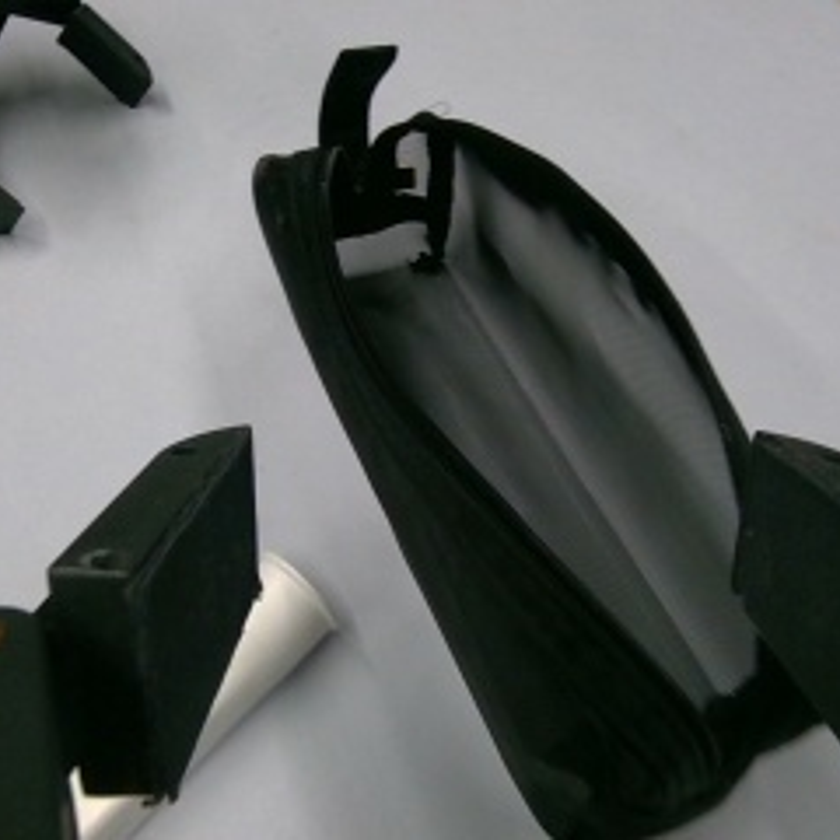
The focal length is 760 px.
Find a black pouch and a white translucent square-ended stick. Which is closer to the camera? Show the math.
Black pouch: at (540, 418), depth ≈ 24.2 cm
White translucent square-ended stick: at (292, 621), depth ≈ 18.2 cm
Comparison: 18.2 < 24.2
Closer: white translucent square-ended stick
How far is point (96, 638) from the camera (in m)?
0.067
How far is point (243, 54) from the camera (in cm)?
38.1
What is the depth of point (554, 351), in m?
0.239
